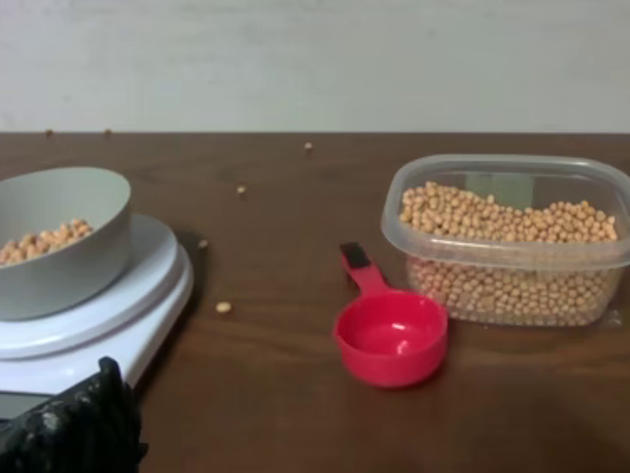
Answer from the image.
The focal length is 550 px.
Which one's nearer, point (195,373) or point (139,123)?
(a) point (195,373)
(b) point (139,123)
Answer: a
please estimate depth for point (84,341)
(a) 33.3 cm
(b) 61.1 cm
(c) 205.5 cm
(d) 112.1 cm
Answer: a
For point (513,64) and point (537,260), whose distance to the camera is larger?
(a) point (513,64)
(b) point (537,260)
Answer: a
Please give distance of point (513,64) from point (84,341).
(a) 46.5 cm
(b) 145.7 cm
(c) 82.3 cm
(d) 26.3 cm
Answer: a
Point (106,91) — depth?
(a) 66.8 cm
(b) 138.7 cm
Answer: a
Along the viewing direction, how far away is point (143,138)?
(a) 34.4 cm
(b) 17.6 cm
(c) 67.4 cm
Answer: c
